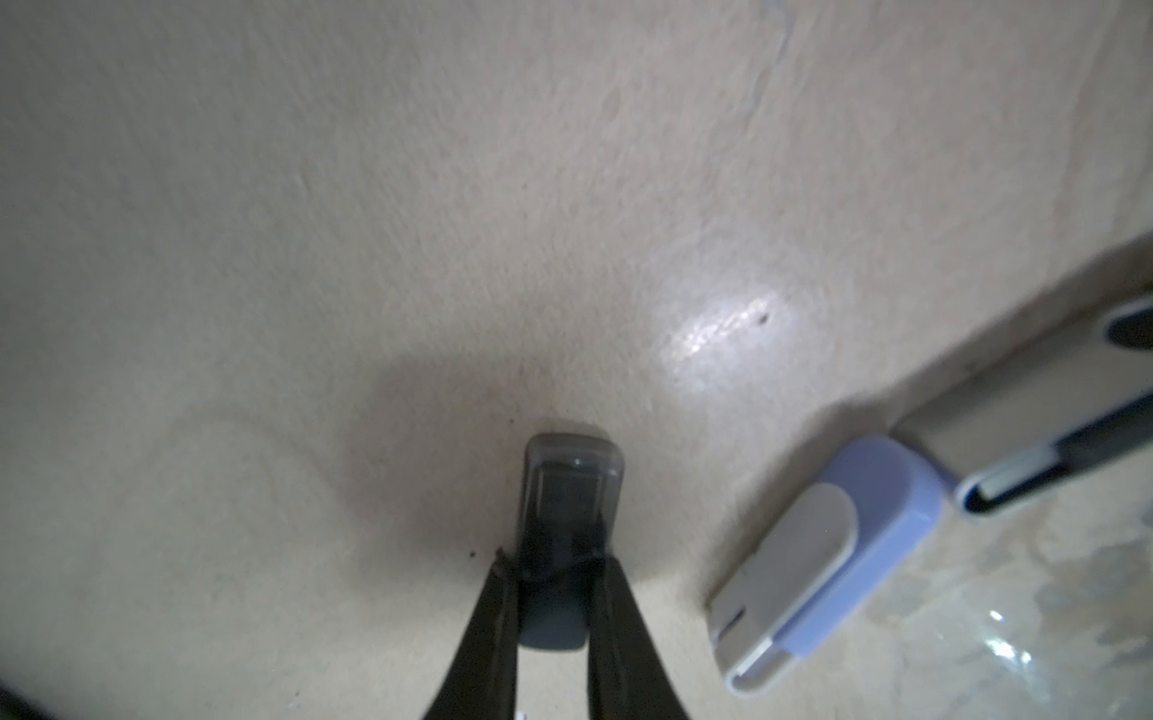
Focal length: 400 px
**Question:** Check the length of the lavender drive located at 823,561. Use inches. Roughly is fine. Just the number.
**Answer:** 2

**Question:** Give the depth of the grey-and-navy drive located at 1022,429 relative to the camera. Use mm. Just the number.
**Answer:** 69

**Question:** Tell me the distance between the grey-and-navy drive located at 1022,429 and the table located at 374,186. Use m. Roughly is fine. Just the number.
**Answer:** 0.11

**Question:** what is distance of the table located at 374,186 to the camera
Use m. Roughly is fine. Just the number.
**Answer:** 0.06

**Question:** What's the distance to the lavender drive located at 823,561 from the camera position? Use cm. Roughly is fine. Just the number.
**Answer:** 7

